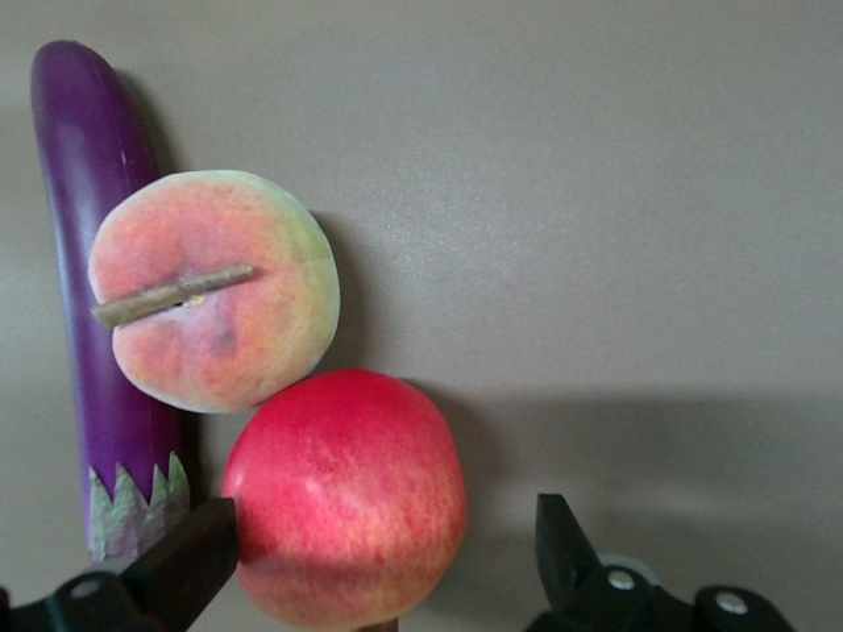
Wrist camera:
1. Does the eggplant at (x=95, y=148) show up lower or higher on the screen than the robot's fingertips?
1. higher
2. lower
1. higher
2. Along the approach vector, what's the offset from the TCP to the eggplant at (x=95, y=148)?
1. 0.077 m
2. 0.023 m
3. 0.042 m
3. 0.042 m
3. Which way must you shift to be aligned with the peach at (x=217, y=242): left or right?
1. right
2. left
2. left
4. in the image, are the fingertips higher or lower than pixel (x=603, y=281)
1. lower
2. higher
1. lower
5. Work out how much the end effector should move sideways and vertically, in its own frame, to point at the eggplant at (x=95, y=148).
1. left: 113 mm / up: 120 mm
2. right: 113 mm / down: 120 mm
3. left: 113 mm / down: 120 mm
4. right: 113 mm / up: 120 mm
1. left: 113 mm / up: 120 mm
